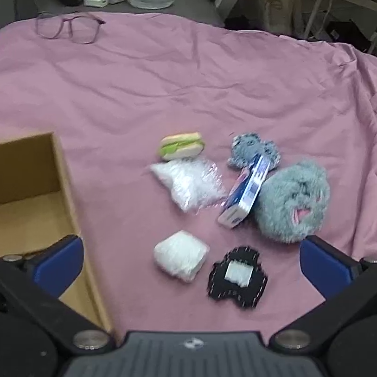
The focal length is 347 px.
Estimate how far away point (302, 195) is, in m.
0.35
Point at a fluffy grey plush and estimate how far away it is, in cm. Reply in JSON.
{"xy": [291, 202], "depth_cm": 34.6}
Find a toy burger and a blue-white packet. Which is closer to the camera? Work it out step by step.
Toy burger: pixel (182, 145), depth ≈ 41.1 cm
Blue-white packet: pixel (244, 193), depth ≈ 35.0 cm
Compare the depths: 35.0 < 41.1
Answer: blue-white packet
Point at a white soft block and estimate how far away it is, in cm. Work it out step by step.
Pixel: (179, 255)
Opposite edges: (159, 242), (200, 267)
Size in the image = √((200 - 159)² + (267 - 242)²) = 48 px
True size ≈ 4.8 cm
Depth = focal length × true size / size in the image = 347 × 4.8 / 48 = 34.7 cm
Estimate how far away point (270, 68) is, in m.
0.61
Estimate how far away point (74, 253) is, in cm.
12.5
